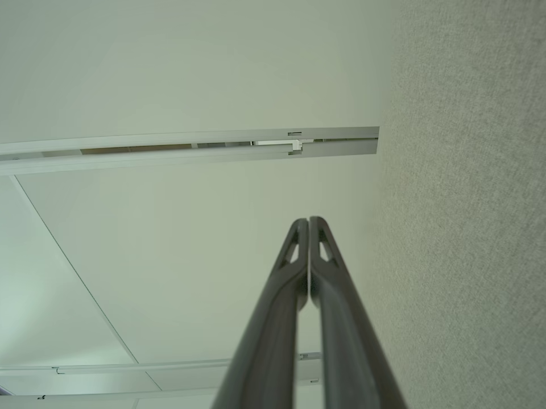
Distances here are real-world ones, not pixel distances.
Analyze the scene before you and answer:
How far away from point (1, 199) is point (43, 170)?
0.178 meters

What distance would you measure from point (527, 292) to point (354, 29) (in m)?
0.618

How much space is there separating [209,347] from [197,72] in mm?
1073

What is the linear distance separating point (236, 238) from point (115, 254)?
385 mm

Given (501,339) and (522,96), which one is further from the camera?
(501,339)

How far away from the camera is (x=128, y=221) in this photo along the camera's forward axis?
0.863 metres

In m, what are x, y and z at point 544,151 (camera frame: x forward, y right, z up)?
(0.126, 0.138, 0.027)

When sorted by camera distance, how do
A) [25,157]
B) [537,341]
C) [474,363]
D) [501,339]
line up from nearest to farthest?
[537,341], [501,339], [474,363], [25,157]

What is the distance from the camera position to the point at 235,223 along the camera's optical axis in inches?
34.34

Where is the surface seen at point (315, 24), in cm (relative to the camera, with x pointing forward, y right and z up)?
(58.5, 9.2, 38.6)

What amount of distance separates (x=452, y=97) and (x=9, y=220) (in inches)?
43.52

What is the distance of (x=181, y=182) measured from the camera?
797mm

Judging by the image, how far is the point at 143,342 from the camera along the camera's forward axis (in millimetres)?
1191

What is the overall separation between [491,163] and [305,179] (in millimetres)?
628

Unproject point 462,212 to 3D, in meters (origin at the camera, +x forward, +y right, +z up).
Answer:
(0.194, 0.140, -0.006)

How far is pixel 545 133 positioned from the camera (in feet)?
0.411

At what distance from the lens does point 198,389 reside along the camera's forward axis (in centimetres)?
139.4

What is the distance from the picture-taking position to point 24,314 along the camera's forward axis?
3.515 feet

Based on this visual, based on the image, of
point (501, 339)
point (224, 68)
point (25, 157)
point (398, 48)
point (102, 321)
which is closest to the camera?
point (501, 339)

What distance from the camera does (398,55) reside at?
0.310 meters

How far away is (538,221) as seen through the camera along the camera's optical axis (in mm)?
132

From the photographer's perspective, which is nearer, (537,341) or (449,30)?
(537,341)

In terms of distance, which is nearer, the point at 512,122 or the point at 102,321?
the point at 512,122
